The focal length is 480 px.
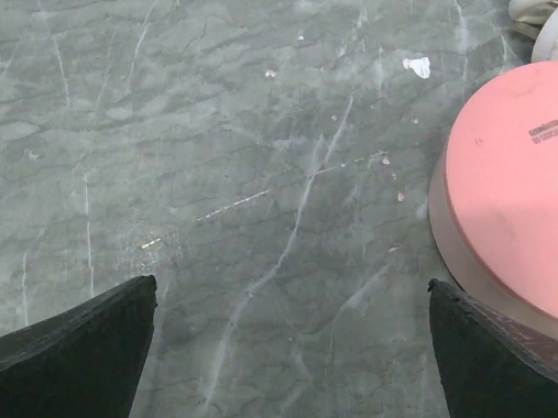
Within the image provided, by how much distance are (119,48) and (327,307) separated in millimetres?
138

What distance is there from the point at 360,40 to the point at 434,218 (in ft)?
0.289

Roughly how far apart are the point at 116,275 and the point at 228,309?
0.138 ft

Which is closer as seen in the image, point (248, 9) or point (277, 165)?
point (277, 165)

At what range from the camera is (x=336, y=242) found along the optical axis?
0.575 ft

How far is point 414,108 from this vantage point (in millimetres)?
196

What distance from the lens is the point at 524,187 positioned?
150 mm

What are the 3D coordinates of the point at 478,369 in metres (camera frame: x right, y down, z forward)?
(0.045, 0.036, 0.102)

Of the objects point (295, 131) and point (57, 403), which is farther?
point (295, 131)

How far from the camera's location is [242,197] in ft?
0.598

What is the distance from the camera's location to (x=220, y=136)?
19.2cm

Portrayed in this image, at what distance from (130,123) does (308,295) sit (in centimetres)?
9.8

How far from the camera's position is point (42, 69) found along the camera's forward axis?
0.666ft

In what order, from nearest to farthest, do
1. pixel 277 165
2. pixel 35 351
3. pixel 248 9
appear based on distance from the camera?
pixel 35 351 < pixel 277 165 < pixel 248 9

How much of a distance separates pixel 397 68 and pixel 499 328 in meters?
0.136

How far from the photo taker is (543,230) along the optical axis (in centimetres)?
14.4

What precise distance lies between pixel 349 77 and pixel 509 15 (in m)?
0.083

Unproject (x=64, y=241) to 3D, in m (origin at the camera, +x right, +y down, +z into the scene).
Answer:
(-0.077, 0.012, 0.177)

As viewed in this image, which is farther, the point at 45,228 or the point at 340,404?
the point at 45,228

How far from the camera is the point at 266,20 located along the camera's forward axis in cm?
21.2

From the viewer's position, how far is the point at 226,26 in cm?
21.1

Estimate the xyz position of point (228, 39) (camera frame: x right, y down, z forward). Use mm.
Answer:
(-21, -73, 209)

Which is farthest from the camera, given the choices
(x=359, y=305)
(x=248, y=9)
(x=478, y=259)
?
(x=248, y=9)
